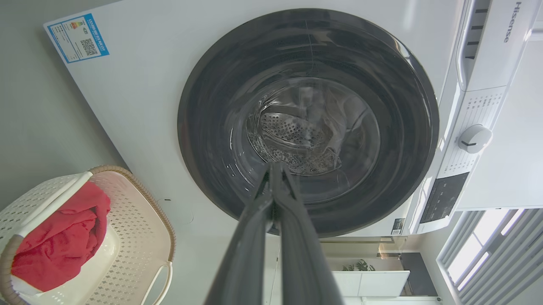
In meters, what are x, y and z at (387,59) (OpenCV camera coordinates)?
(0.169, -0.150, 0.295)

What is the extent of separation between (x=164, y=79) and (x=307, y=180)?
1.235ft

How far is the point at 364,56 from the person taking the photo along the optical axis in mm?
297

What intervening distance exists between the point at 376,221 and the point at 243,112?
1.270 feet

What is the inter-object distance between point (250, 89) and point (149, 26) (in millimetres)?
195

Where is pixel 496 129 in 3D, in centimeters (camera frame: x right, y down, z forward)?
(46.5, -6.7, 40.1)

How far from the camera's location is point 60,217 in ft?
0.98

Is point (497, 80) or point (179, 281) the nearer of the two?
point (497, 80)

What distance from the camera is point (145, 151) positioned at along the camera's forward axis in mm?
469

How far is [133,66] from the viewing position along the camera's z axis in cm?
36.8

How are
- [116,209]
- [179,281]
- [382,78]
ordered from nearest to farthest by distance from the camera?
[382,78] → [116,209] → [179,281]

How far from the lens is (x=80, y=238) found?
1.024 feet

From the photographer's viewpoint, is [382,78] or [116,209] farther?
[116,209]

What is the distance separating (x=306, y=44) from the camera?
0.982 ft

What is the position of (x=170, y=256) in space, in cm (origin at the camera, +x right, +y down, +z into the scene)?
(-25.5, 23.9, 50.7)

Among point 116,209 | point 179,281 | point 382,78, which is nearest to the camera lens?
point 382,78

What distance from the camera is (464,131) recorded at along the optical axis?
386 mm

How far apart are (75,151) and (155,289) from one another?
359mm

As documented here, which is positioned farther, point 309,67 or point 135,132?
point 135,132

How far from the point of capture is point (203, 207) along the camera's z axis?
1.793 feet

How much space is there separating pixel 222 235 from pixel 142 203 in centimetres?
24.8

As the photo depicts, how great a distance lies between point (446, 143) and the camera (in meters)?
0.40

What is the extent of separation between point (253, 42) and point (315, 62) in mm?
99
